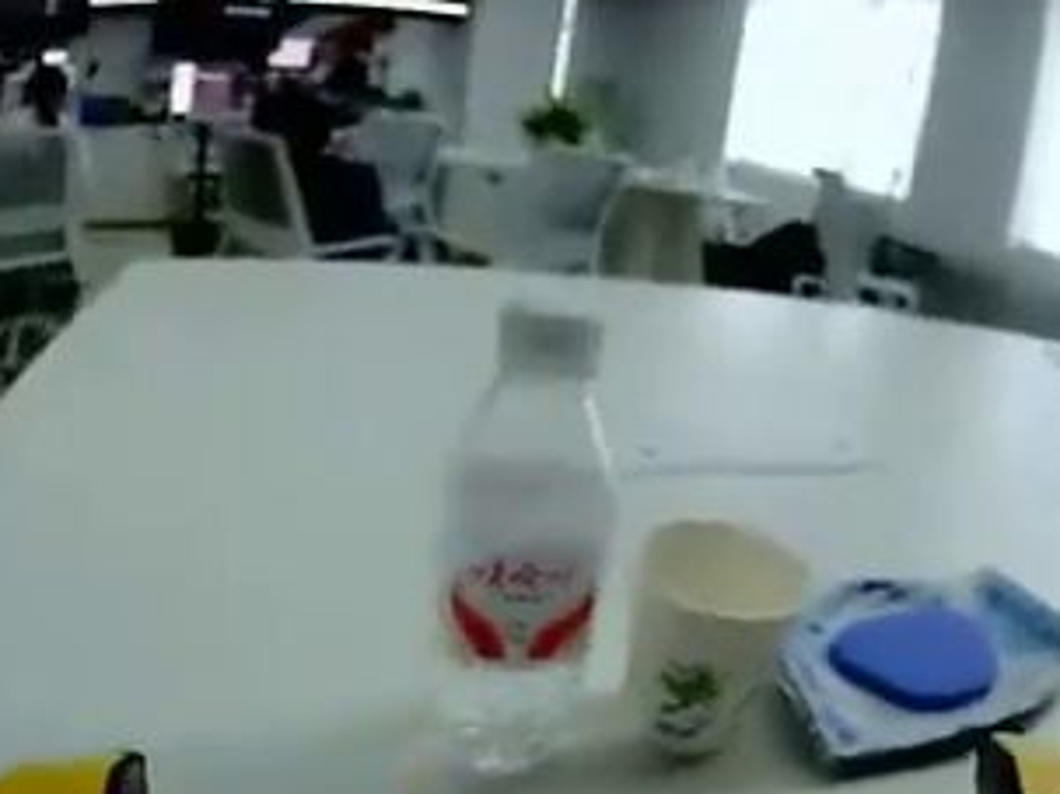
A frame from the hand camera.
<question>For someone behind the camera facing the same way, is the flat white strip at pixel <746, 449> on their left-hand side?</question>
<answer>no</answer>
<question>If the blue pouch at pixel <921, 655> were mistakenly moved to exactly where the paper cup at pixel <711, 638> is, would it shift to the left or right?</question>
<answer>left</answer>
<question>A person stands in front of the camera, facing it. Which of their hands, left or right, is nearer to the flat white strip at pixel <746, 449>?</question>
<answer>left</answer>
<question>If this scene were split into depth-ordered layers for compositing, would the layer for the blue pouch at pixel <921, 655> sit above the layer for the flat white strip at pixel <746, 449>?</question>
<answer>yes</answer>
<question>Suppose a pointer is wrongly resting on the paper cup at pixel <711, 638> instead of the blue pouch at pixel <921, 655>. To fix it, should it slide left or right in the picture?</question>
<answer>right</answer>
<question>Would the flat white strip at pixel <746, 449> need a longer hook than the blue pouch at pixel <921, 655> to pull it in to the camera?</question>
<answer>yes</answer>
